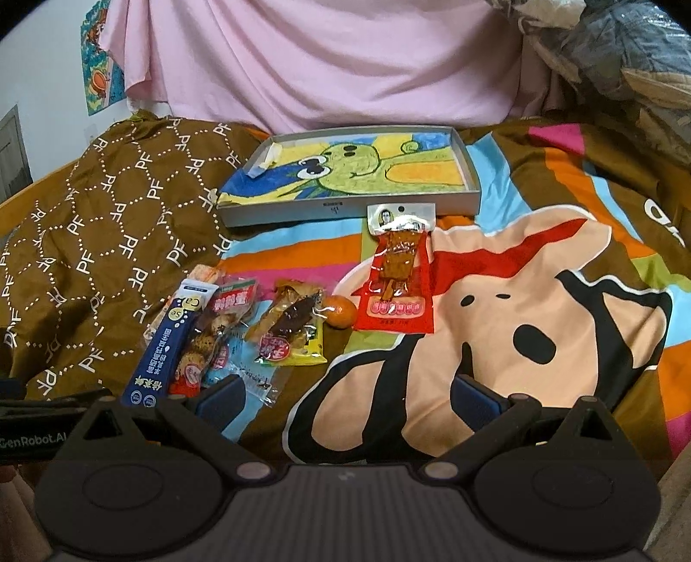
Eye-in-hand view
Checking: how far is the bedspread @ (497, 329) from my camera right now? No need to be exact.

Close to 237 mm.

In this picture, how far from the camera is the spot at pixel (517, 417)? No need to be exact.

The camera is 74 mm from the spot at pixel (517, 417).

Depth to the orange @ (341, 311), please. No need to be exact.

Maybe 312 mm.

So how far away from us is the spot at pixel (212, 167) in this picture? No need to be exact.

About 430 mm.

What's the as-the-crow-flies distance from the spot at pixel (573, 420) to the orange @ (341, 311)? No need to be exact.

About 257 mm apart.

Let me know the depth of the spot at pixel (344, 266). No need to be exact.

About 367 mm from the camera.

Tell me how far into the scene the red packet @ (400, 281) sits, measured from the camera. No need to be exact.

Roughly 338 mm.

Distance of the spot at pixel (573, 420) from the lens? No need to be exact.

The depth is 65 mm.

